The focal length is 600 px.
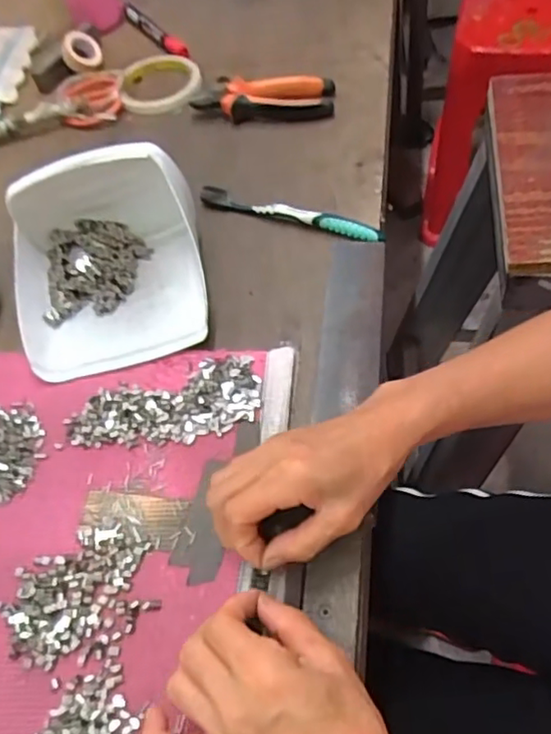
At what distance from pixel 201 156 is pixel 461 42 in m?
0.798

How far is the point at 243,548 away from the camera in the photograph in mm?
359

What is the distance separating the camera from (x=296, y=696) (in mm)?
274

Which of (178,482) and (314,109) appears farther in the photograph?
(314,109)

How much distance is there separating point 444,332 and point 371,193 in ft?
1.922

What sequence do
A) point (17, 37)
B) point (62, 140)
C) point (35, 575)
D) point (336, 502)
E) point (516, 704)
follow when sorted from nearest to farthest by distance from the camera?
point (336, 502) < point (35, 575) < point (516, 704) < point (62, 140) < point (17, 37)

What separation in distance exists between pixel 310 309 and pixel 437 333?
0.661 m

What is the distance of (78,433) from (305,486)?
0.211 meters

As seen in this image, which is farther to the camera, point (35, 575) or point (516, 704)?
point (516, 704)

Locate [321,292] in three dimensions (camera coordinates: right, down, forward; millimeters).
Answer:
(42, -60, 520)

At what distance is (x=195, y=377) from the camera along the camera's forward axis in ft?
1.565

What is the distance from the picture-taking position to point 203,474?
43.6 cm

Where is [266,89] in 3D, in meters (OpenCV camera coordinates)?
(-0.003, -0.286, 0.674)

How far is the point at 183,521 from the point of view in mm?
417

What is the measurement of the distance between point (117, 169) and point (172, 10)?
46.6 cm

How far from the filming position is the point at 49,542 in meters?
0.425

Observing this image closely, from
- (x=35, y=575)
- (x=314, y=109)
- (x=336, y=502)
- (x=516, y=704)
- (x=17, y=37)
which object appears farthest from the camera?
(x=17, y=37)

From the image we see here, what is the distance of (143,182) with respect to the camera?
1.825ft

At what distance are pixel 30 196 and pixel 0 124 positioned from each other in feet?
0.772

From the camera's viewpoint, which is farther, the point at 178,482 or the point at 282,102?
the point at 282,102

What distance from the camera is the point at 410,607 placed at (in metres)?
0.548

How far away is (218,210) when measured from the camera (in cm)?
60.3

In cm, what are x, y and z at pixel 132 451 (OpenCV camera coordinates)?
(-10.1, 6.5, 45.4)
